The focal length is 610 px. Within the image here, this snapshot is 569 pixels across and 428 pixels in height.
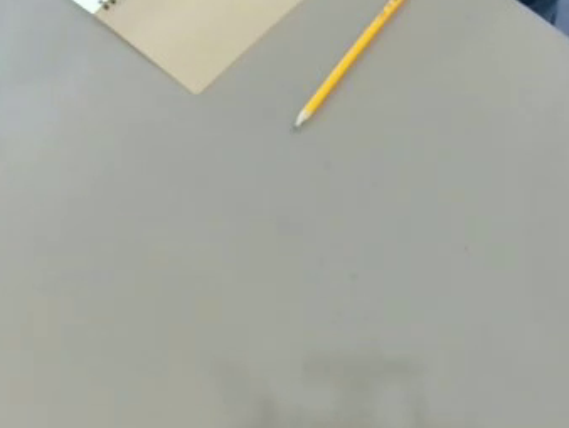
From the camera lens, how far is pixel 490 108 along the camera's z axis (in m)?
0.455

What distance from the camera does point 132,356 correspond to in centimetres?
42.0

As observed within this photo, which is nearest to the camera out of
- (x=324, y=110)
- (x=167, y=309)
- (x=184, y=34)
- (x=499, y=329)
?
(x=499, y=329)

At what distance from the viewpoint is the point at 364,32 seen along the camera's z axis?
1.598ft

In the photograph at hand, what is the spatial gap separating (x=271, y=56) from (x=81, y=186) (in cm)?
18.3

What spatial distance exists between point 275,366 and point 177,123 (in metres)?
0.203

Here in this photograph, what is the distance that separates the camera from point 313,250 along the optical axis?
0.432 m

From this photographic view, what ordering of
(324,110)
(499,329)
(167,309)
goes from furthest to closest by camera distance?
(324,110) → (167,309) → (499,329)

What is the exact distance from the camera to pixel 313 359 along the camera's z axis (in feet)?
1.333

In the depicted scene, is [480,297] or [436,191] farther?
[436,191]

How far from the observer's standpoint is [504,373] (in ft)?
1.276

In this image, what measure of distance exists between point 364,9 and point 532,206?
0.215 m

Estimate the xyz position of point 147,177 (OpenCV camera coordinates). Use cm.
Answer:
(-10.5, -2.9, 46.5)

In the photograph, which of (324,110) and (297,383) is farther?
(324,110)

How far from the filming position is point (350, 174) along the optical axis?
0.448 meters

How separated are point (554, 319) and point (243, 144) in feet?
0.861

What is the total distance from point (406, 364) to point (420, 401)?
0.027m

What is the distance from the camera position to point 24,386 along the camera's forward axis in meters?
0.421

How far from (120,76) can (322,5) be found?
0.587 ft

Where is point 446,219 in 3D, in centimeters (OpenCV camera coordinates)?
(11.6, 0.3, 42.9)

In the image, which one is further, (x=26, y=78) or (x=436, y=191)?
(x=26, y=78)

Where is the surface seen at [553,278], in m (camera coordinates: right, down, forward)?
(0.191, 0.043, 0.407)

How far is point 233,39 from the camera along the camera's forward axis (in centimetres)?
49.8
